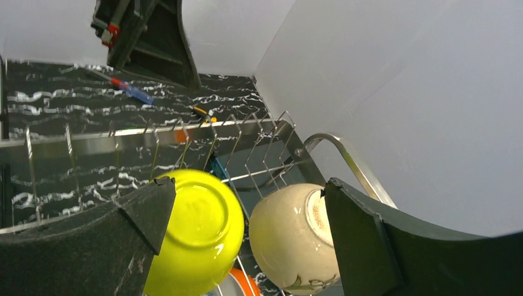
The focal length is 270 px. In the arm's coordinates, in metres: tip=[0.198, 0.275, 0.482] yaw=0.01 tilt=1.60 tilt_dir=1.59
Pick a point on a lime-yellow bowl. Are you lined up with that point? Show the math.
Lime-yellow bowl: pixel (191, 265)
Spot straight below the gripper: (204, 237)
Error right in the image ≈ -0.004 m
Error up in the image ≈ -0.019 m
Image right, in the arm's axes = (cos(yaw), sin(yaw)) = (cos(0.01), sin(0.01)) = (1.000, 0.010)
Image up, in the arm's axes = (-sin(yaw), cos(yaw)) = (-0.010, 1.000)
Move = error right × image right + error up × image up = -0.004 × (1.000, 0.010) + (-0.019) × (-0.010, 1.000) = (-0.004, -0.019) m
New position = tip + move = (0.198, 0.275) + (-0.004, -0.019) = (0.194, 0.256) m
Distance to move = √((-0.004)² + (-0.019)²) = 0.019 m
Lined up (within 0.02 m)? 0.019 < 0.02, so yes
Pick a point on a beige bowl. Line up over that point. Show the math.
Beige bowl: pixel (289, 228)
Spot straight below the gripper: (204, 237)
Error right in the image ≈ 0.078 m
Error up in the image ≈ 0.023 m
Image right, in the arm's axes = (cos(yaw), sin(yaw)) = (cos(0.01), sin(0.01)) = (1.000, 0.010)
Image up, in the arm's axes = (-sin(yaw), cos(yaw)) = (-0.010, 1.000)
Move = error right × image right + error up × image up = 0.078 × (1.000, 0.010) + 0.023 × (-0.010, 1.000) = (0.078, 0.024) m
New position = tip + move = (0.198, 0.275) + (0.078, 0.024) = (0.276, 0.299) m
Distance to move = √(0.078² + 0.024²) = 0.082 m
Lined up already (within 0.02 m)? 0.082 ≥ 0.02, so no
